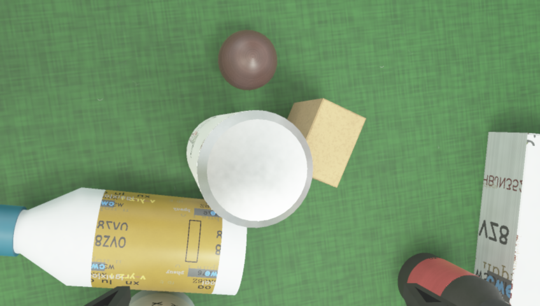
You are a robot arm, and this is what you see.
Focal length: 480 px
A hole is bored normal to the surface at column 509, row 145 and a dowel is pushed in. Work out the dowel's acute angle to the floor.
0°
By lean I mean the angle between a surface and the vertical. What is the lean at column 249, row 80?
42°
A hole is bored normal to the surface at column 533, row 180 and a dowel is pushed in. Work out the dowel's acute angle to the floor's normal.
0°
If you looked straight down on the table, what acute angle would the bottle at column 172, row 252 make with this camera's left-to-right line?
8°
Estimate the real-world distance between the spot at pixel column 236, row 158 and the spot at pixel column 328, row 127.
4 inches
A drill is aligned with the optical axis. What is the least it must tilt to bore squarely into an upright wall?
78°
